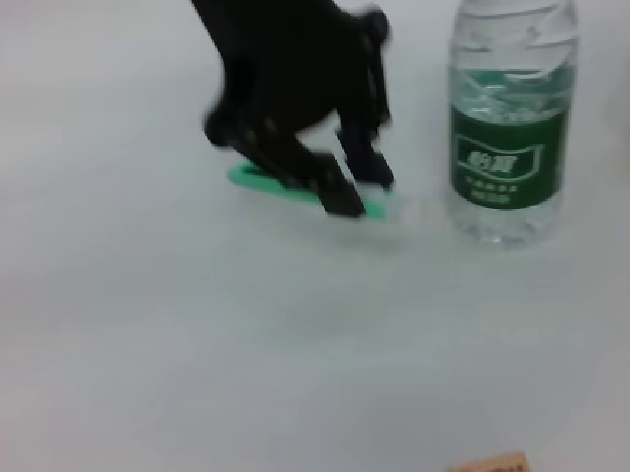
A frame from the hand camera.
Is the distance from the camera to the spot at (588, 351) greater than the distance to the spot at (97, 72)?
=> No
Estimate the distance between the camera and the spot at (465, 143).
=> 42.5 cm
The spot at (606, 368) and the spot at (585, 39): distance?
=> 29.0 cm
Depth estimate for the spot at (35, 466), please.
=> 39.2 cm
Camera-to-spot at (184, 279) range?
=> 46.7 cm
